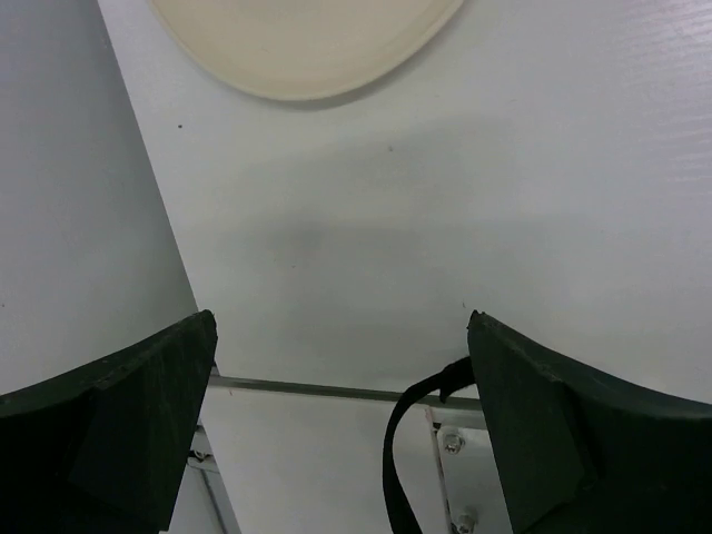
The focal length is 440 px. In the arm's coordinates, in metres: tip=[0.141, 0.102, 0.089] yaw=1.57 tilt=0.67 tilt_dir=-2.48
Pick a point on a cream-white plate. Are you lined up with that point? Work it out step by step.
Cream-white plate: pixel (275, 49)
Where the gripper would land if it went straight down: (421, 249)
Error right in the image: about -0.074 m
Error up in the image: about 0.095 m
Image right, in the arm's axes = (cos(yaw), sin(yaw)) = (cos(1.57), sin(1.57)) = (0.001, 1.000)
Image up, in the arm's axes = (-sin(yaw), cos(yaw)) = (-1.000, 0.001)
Move = error right * image right + error up * image up = -0.074 * (0.001, 1.000) + 0.095 * (-1.000, 0.001) = (-0.095, -0.074) m
Target = tip + move = (0.141, 0.102) + (-0.095, -0.074) = (0.046, 0.028) m
Length of the move = sqrt((-0.095)^2 + (-0.074)^2) = 0.120 m
Lined up (within 0.02 m)? 0.120 >= 0.02, so no
